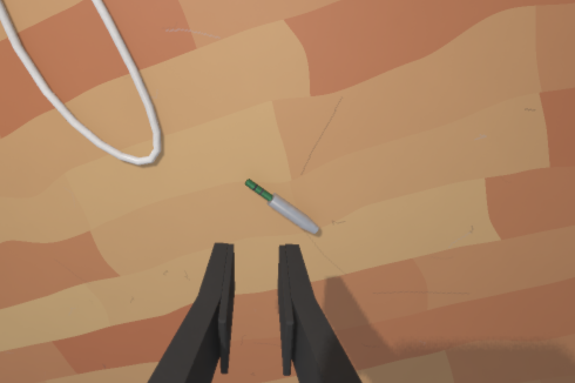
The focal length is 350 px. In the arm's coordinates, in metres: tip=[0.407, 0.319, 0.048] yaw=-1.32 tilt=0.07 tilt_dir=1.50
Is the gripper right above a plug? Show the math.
Plug: at (284, 208)
Spot straight below the gripper: (263, 202)
Offset right in the picture ~ 0.011 m
Offset up in the picture ~ 0.001 m
Picture right, in the arm's axes = (cos(yaw), sin(yaw)) = (cos(-1.32), sin(-1.32)) = (0.248, -0.969)
Picture up, in the arm's axes = (-sin(yaw), cos(yaw)) = (0.969, 0.248)
Move = offset right * picture right + offset up * picture up = 0.011 * (0.248, -0.969) + 0.001 * (0.969, 0.248) = (0.004, -0.010) m
New position = tip + move = (0.407, 0.319) + (0.004, -0.010) = (0.411, 0.309) m
Distance to move = sqrt(0.004**2 + (-0.010)**2) = 0.011 m
Lined up (within 0.02 m)? 0.011 < 0.02, so yes
